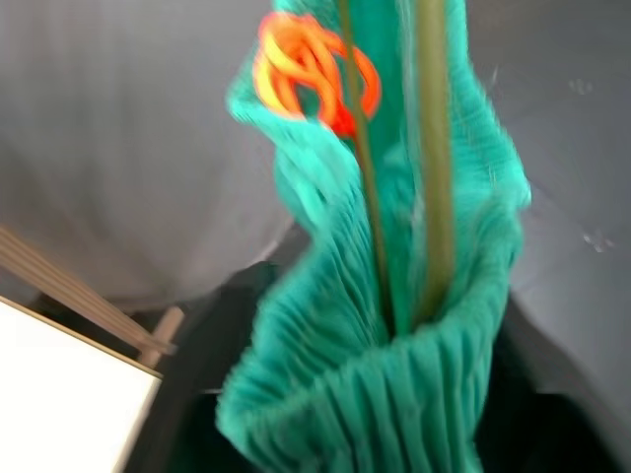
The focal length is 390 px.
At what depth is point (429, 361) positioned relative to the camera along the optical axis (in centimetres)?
6.4

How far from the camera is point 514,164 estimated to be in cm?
8.4

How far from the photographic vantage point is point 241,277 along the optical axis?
0.073 m

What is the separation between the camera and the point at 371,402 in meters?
0.064

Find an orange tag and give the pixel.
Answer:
[315,69]

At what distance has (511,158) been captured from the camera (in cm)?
8.4

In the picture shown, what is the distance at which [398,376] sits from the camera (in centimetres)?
6.3

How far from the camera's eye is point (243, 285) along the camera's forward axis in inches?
2.78

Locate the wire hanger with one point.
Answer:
[434,197]

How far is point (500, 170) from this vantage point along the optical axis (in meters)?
0.083
